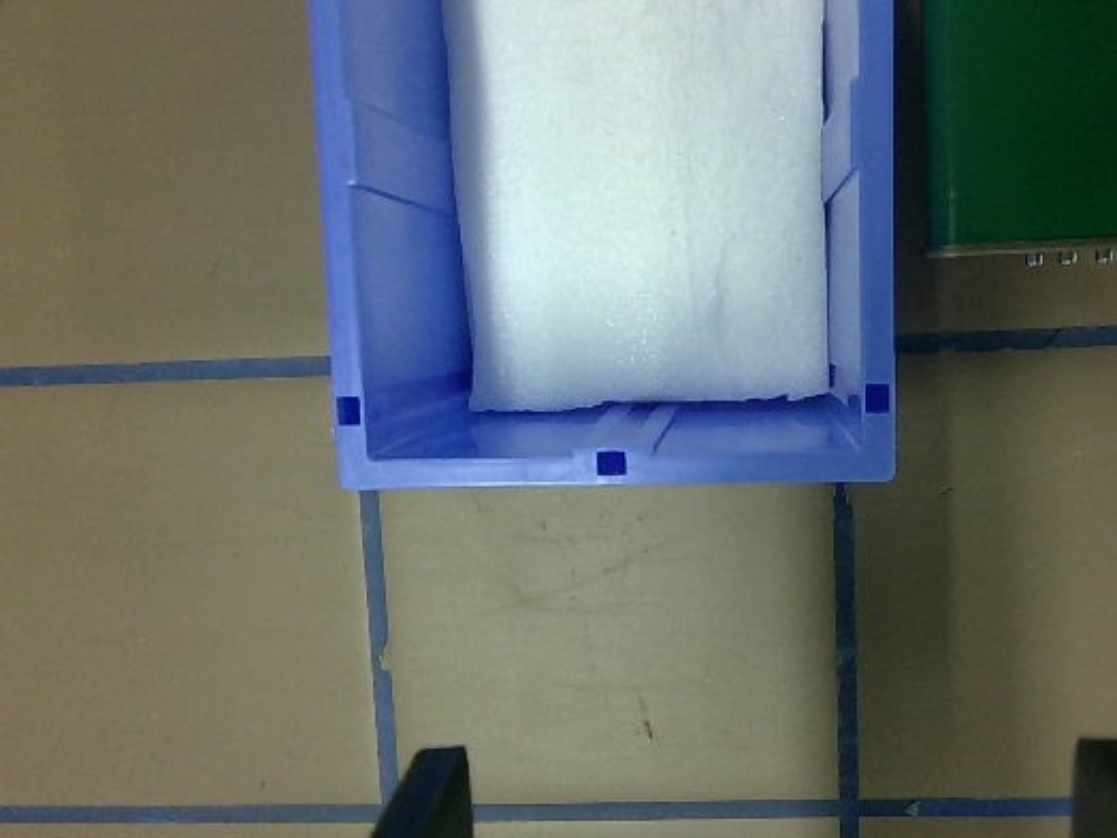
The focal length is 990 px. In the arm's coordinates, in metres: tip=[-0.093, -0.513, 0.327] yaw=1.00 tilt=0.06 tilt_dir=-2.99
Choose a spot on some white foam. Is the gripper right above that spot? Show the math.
White foam: at (636, 47)
Going straight down, the gripper lands at: (746, 485)
Gap right in the picture ≈ -0.044 m
Gap up in the picture ≈ 0.202 m
Picture right, in the arm's axes = (cos(yaw), sin(yaw)) = (cos(1.00), sin(1.00)) = (0.540, 0.841)
Picture up, in the arm's axes = (-sin(yaw), cos(yaw)) = (-0.841, 0.540)
Move = gap right · picture right + gap up · picture up = -0.044 · (0.540, 0.841) + 0.202 · (-0.841, 0.540) = (-0.194, 0.072) m
New position = tip + move = (-0.093, -0.513) + (-0.194, 0.072) = (-0.287, -0.441) m
Distance to move = √((-0.194)² + 0.072²) = 0.207 m
Lined up (within 0.02 m)? 0.207 ≥ 0.02, so no
